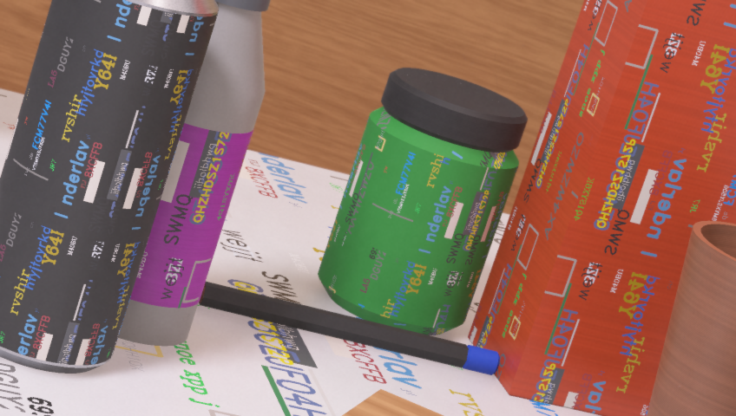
Q1. How distant is the jar at (423, 202) from the pencil at (349, 328)?
A1. Approximately 59 millimetres

Q2. Give me the range from the camera to the pencil at (349, 328).
A2. Approximately 970 millimetres

Q3. How far is pixel (53, 216) to pixel (253, 194)?
A3. Approximately 315 millimetres

Q4. How far is pixel (525, 152) from where the picture was taken?
A4. Approximately 3667 millimetres

